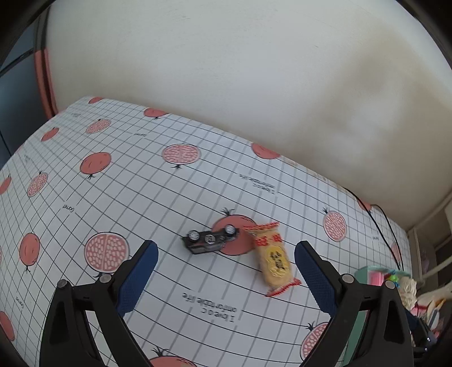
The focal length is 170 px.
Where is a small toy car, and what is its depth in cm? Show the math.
Position in the image: (200, 242)
Opposite edges: (183, 243), (237, 235)
Apparent span = √((237 − 183)² + (243 − 235)²) = 55 px
Actual span ≈ 6.6 cm
Distance = focal length × actual span / apparent span = 170 × 6.6 / 55 = 20.4 cm
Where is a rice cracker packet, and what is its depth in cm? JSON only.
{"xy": [273, 260], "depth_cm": 19.9}
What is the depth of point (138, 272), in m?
0.078
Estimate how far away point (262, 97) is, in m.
0.358
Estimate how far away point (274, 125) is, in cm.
39.6
